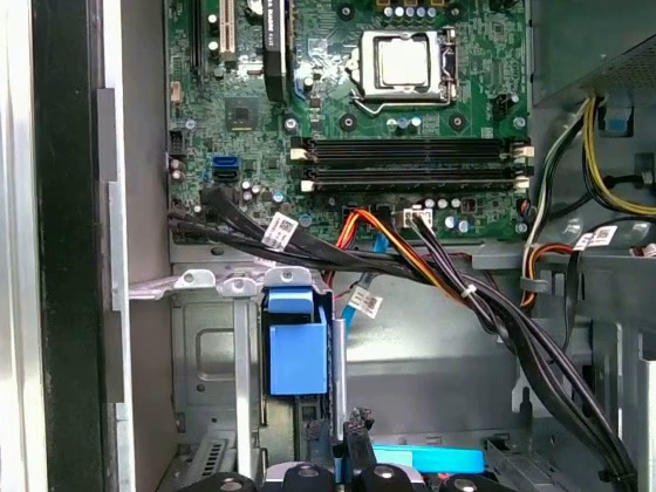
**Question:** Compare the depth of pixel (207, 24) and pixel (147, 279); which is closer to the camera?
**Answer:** It's pixel (147, 279).

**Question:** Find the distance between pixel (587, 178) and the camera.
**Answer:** I'd estimate 30.5 cm.

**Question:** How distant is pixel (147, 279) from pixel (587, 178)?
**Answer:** I get 27.8 cm.

